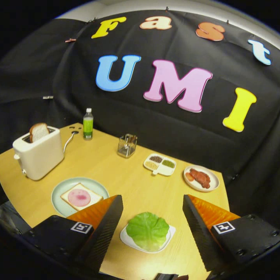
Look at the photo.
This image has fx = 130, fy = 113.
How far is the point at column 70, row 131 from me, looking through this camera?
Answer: 80.7cm
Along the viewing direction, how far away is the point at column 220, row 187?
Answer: 47.0cm
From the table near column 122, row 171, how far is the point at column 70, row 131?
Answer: 53.8cm
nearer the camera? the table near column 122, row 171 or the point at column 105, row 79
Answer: the table near column 122, row 171
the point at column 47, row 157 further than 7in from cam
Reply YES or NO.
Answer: YES
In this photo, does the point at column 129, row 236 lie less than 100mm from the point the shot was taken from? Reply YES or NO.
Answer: NO
